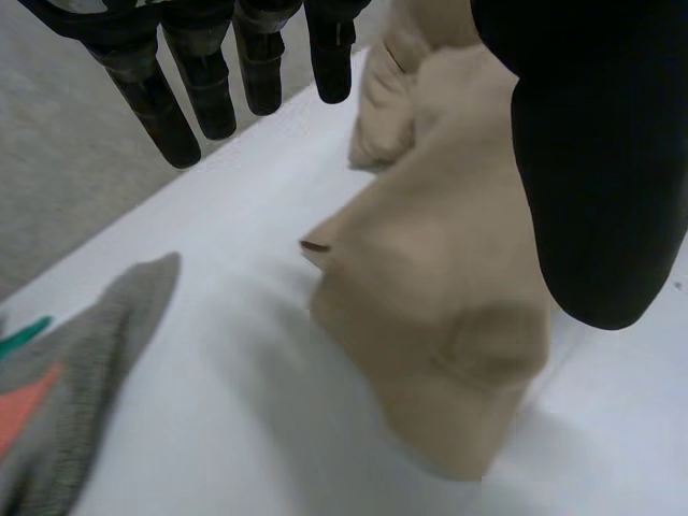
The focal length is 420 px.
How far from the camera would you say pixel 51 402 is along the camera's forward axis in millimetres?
235

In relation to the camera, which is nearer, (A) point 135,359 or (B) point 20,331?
(A) point 135,359

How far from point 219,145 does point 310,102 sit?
0.14m

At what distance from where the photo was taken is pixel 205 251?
350mm

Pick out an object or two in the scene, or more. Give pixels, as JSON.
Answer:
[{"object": "tan cloth", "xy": [452, 280]}]

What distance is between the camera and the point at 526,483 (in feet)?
0.50

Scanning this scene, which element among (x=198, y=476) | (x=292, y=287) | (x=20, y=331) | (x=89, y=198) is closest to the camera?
(x=198, y=476)

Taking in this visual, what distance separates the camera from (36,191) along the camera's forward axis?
485 millimetres

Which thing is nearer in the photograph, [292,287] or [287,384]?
[287,384]

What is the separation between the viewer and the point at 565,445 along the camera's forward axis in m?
0.16

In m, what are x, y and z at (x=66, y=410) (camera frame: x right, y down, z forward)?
(-0.154, 0.082, 0.231)

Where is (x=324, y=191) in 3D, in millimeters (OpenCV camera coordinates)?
(-18, -60, 365)

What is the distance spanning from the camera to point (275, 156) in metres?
0.48

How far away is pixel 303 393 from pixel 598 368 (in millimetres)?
131

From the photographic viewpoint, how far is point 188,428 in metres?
0.21

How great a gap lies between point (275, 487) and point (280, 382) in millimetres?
51

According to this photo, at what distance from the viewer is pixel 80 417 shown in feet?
0.75

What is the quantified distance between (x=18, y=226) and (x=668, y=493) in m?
0.61
